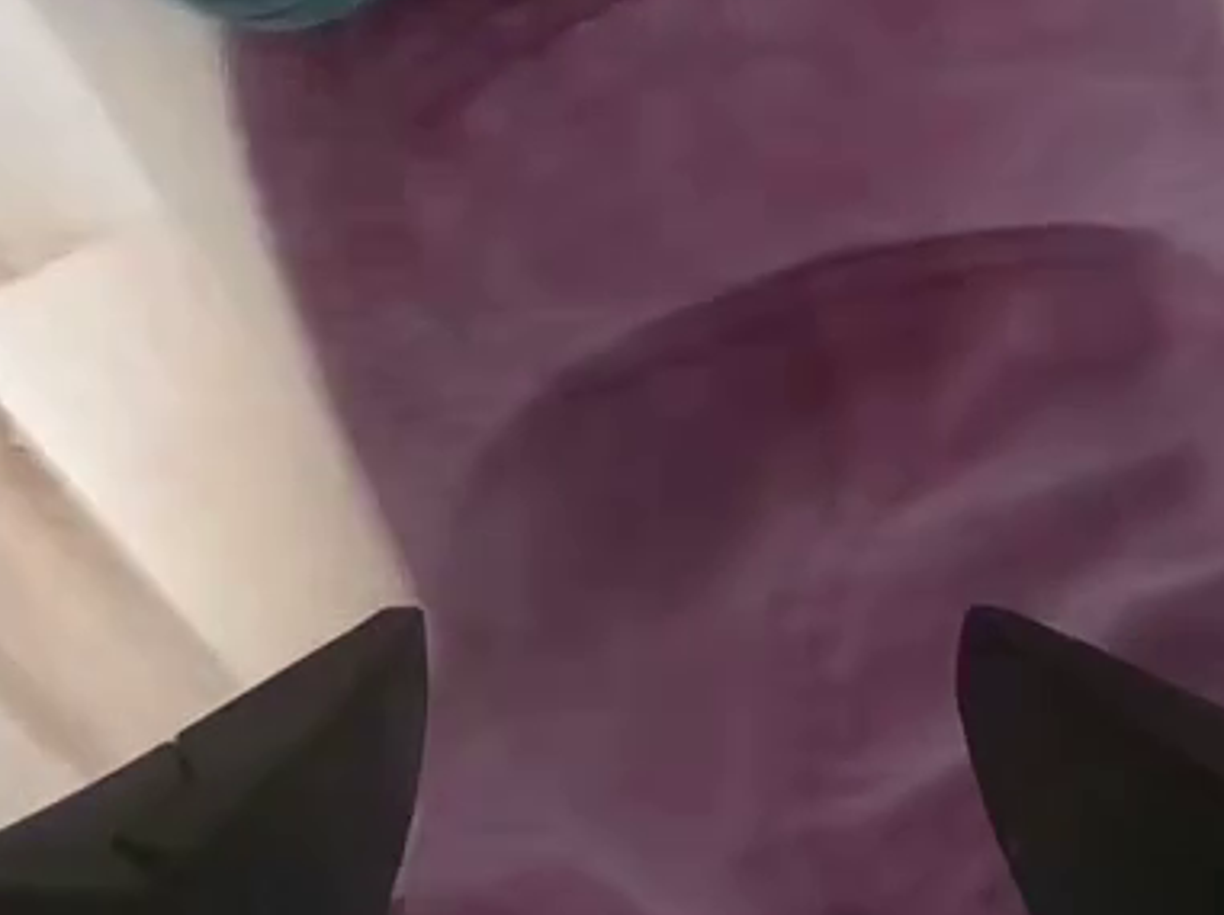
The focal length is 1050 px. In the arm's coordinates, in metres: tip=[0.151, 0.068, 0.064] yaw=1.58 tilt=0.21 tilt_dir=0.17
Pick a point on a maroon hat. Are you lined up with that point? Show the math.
Maroon hat: pixel (869, 537)
Spot straight below the gripper: (689, 567)
Gap right in the picture ~ 0.021 m
Gap up in the picture ~ 0.003 m
Picture right, in the arm's axes = (cos(yaw), sin(yaw)) = (cos(1.58), sin(1.58)) = (-0.009, 1.000)
Picture up, in the arm's axes = (-sin(yaw), cos(yaw)) = (-1.000, -0.009)
Move = gap right * picture right + gap up * picture up = 0.021 * (-0.009, 1.000) + 0.003 * (-1.000, -0.009) = (-0.003, 0.021) m
Goal = tip + move = (0.151, 0.068) + (-0.003, 0.021) = (0.148, 0.089) m
Length of the move = sqrt((-0.003)**2 + 0.021**2) = 0.021 m
Lined up (within 0.02 m)? 0.021 >= 0.02, so no
